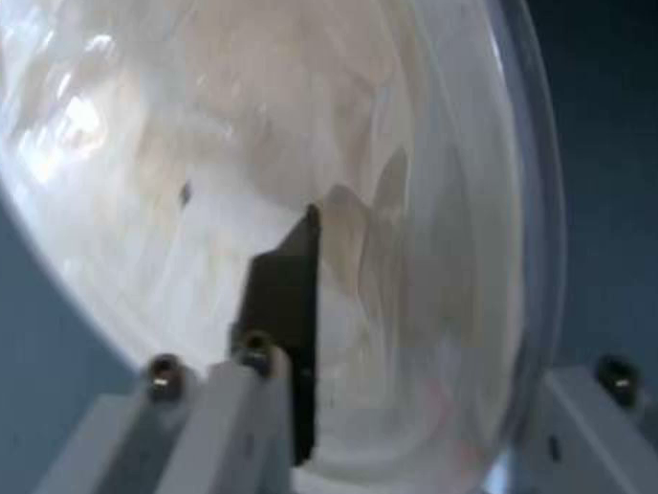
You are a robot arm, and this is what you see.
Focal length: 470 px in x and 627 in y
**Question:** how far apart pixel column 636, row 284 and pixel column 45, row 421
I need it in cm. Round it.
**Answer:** 23 centimetres

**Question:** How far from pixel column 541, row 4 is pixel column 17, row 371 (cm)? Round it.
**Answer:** 25 centimetres

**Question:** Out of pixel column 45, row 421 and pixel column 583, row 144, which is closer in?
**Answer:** Pixel column 583, row 144

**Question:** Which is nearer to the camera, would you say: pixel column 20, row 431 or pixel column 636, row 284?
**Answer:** Pixel column 636, row 284

